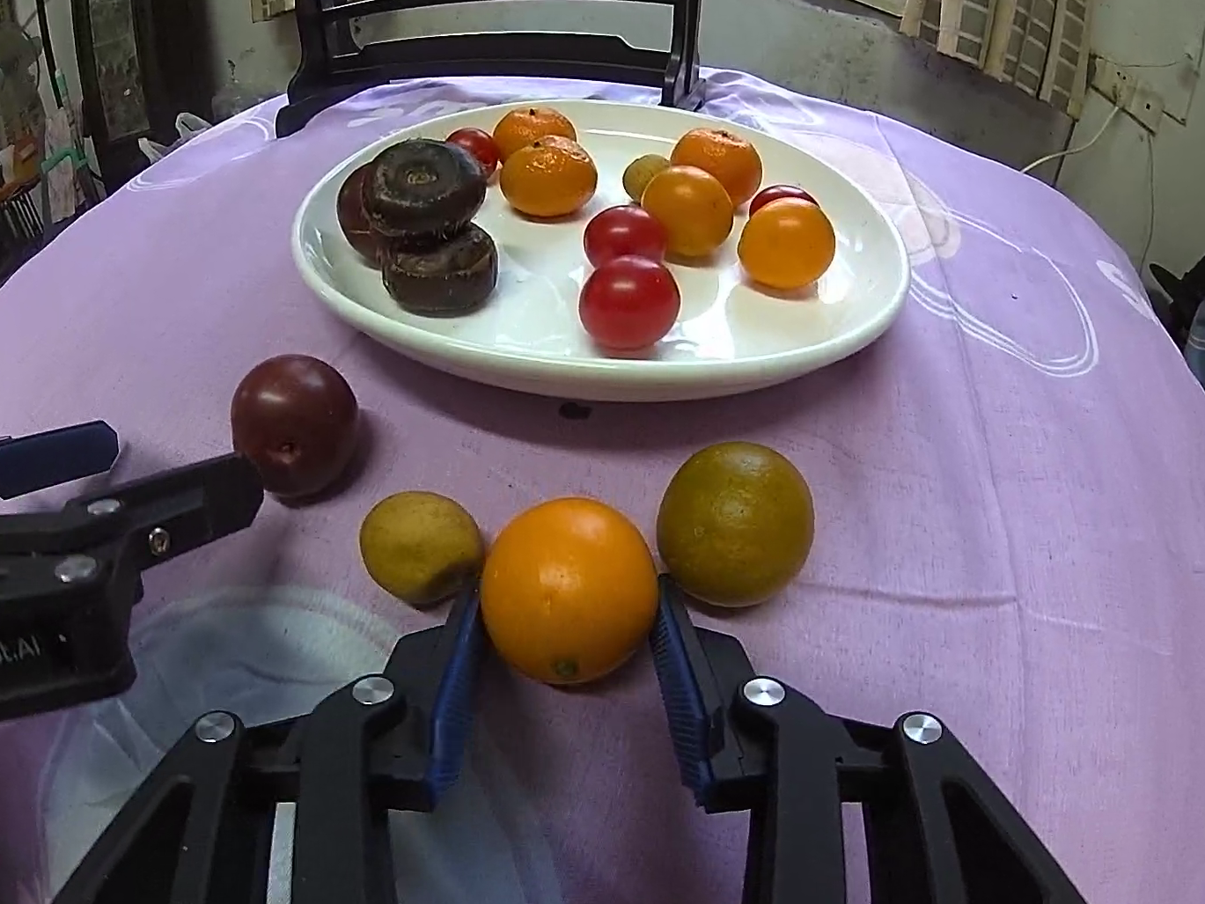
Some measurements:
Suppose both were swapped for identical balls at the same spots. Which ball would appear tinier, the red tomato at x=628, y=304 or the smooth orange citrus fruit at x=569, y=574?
the red tomato
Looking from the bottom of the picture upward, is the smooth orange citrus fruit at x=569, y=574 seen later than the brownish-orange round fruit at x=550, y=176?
no
